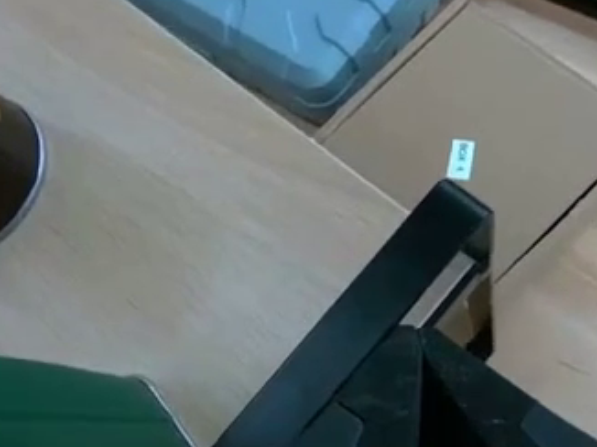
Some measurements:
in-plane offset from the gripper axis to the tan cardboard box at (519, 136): 5.3 centimetres to the right / 1.4 centimetres up
